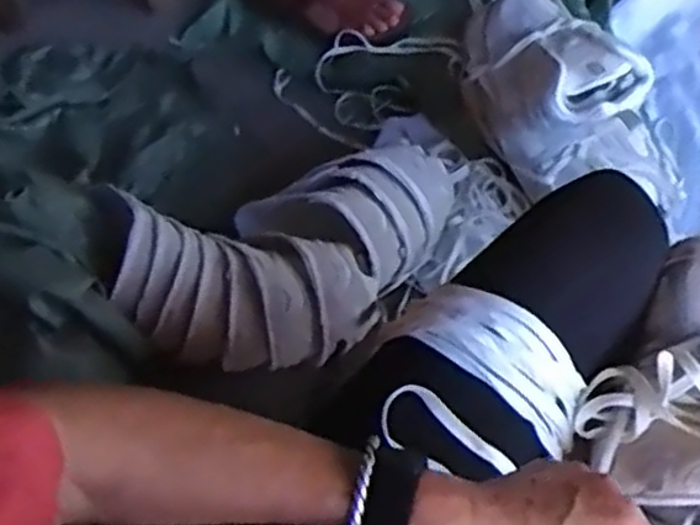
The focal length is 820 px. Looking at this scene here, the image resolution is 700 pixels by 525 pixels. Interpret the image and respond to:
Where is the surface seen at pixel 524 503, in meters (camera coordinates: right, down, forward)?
(0.084, 0.115, 0.392)

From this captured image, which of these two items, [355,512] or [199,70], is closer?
[355,512]

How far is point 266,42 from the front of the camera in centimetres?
144.2

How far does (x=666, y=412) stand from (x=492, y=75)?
641 millimetres

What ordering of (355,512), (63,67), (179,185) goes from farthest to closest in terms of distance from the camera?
1. (63,67)
2. (179,185)
3. (355,512)

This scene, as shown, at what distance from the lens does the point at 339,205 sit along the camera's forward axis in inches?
41.15

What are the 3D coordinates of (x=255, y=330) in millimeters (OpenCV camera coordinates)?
(-118, 86, 1029)

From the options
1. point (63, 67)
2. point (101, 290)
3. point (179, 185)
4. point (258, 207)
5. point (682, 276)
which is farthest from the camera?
point (63, 67)

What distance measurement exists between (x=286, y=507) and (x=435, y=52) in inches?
42.10

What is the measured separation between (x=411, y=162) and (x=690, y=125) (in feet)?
1.47

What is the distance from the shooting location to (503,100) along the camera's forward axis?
1.08 m

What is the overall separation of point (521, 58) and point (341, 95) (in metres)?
0.41

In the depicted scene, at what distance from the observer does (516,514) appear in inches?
15.24

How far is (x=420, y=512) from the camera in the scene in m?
0.38

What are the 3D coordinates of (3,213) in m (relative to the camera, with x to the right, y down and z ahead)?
(-0.425, -0.060, 1.008)

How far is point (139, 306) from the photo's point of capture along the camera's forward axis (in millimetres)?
1018

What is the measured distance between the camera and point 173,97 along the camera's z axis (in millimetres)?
1432

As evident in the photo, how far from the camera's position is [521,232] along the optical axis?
59.4 cm

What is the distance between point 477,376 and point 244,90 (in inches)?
39.55

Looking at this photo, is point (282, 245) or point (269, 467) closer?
point (269, 467)

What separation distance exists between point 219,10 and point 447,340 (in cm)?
128.8

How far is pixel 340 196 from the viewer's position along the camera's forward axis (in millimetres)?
1048

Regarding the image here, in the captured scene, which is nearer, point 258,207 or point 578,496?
point 578,496
